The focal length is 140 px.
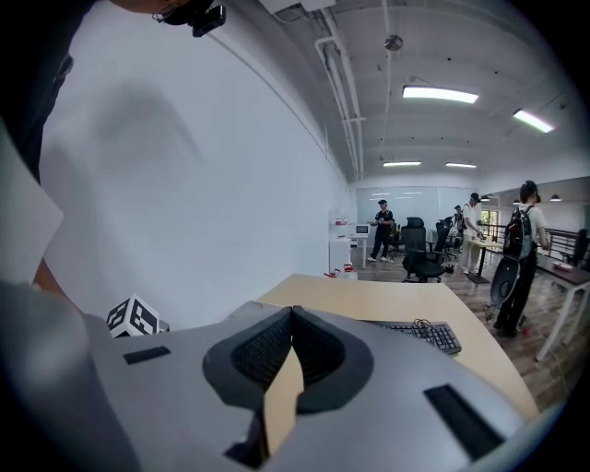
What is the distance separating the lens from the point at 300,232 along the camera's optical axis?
3.662 feet

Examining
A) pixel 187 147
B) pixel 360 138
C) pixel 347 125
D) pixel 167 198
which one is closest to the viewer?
pixel 167 198

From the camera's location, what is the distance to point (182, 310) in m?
0.337

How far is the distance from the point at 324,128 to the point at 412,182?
3.978 m

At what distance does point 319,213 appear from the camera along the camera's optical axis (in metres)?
1.576

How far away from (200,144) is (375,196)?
5.224m

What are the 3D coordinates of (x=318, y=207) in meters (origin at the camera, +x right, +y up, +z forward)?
(0.268, 0.355, 1.555)

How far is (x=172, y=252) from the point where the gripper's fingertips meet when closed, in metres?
0.415

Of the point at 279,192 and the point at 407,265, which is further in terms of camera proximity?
the point at 407,265

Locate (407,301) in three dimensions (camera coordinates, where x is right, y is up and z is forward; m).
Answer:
(0.513, -0.289, 0.505)

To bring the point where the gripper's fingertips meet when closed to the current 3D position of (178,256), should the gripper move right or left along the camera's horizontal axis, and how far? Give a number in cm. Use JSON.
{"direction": "left", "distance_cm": 34.2}

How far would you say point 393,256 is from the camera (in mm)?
3511

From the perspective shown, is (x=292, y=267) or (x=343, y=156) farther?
(x=343, y=156)

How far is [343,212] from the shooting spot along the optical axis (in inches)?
74.57

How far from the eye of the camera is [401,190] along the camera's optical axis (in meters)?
3.971

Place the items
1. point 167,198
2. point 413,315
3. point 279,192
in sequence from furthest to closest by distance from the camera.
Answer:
point 279,192, point 413,315, point 167,198

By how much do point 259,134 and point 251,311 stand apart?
848mm

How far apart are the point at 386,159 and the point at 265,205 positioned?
5208 mm

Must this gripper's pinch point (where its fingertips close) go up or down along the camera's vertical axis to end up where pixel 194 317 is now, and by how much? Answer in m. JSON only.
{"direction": "down", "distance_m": 0.210}

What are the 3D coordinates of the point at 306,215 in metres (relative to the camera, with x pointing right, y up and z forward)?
(0.103, 0.212, 1.234)

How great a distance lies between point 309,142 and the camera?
4.335ft

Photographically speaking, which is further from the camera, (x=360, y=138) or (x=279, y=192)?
(x=360, y=138)

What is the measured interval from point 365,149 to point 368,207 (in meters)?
1.977

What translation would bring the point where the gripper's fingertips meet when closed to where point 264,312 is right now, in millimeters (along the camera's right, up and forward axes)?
(-95, -189, 319)

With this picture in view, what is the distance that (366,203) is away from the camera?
179.90 inches

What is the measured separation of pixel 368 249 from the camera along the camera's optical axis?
4436 millimetres

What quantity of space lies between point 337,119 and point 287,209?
286.9cm
